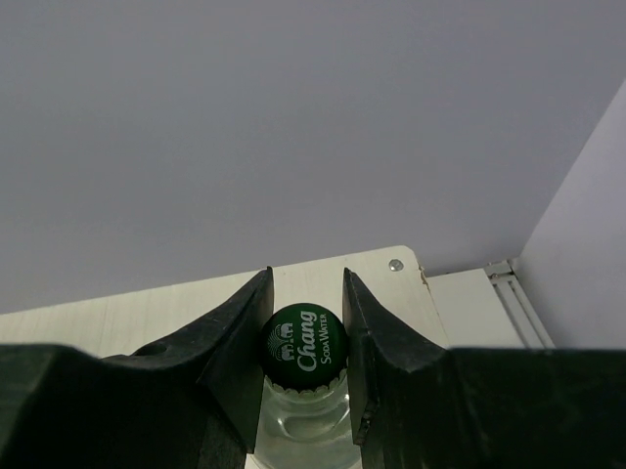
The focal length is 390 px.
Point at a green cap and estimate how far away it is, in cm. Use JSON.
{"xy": [303, 337], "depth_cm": 11.5}
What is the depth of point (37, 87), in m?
0.34
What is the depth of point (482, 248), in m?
0.69
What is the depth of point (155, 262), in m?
0.55
